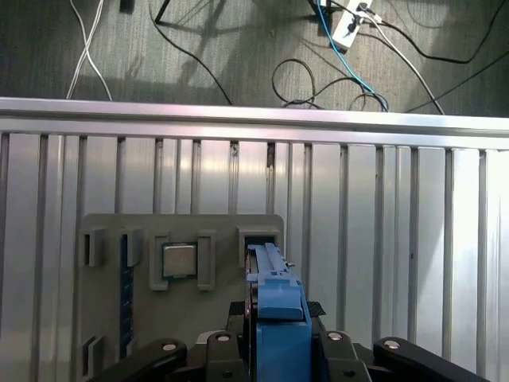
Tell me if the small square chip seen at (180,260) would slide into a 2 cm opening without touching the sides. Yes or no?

No

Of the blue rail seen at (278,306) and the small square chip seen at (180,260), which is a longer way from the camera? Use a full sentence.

In terms of distance to the camera, between the blue rail seen at (278,306) and the small square chip seen at (180,260) the larger belongs to the small square chip.

